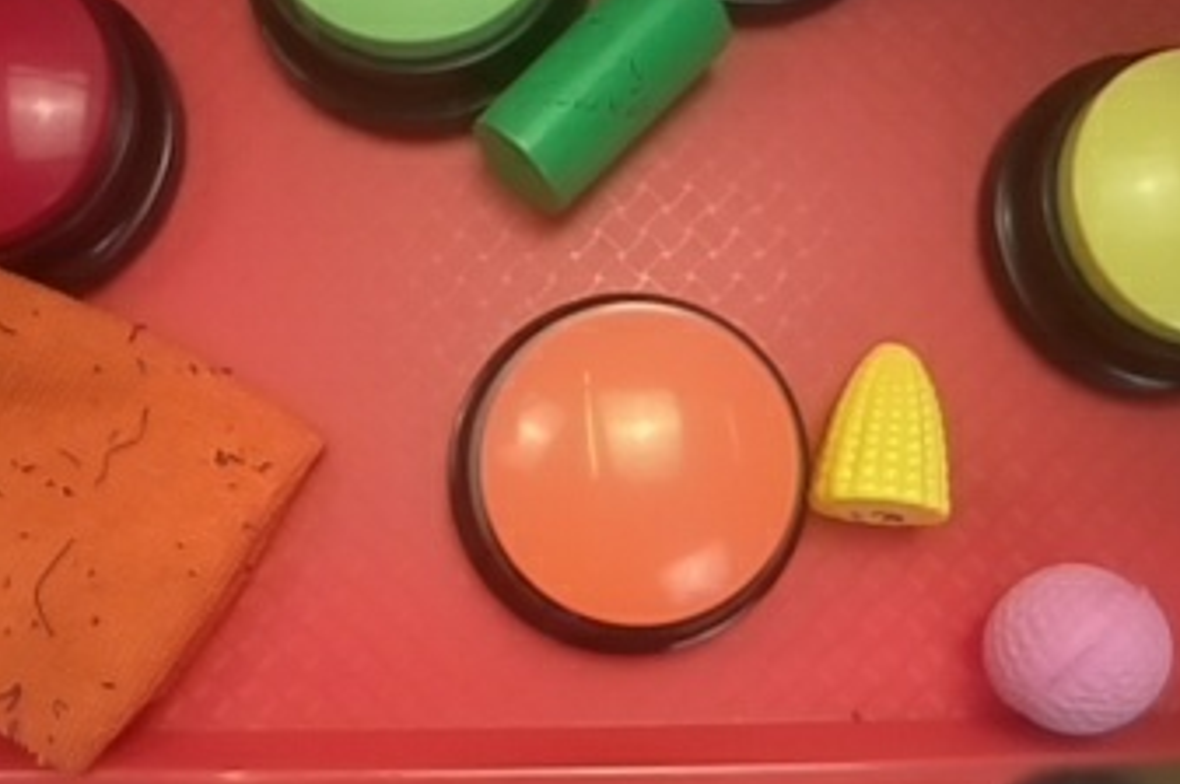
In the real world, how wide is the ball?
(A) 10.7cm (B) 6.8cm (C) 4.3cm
(C) 4.3cm
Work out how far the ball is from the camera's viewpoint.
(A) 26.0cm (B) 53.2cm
(A) 26.0cm
